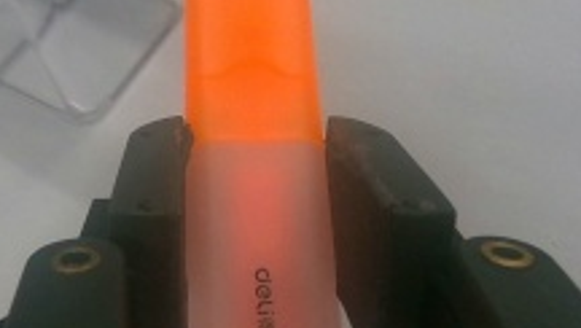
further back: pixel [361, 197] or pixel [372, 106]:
Pixel [372, 106]
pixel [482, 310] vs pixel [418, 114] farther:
Pixel [418, 114]
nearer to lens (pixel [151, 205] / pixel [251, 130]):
Pixel [151, 205]
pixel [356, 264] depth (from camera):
88 millimetres
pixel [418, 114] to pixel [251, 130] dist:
98 millimetres
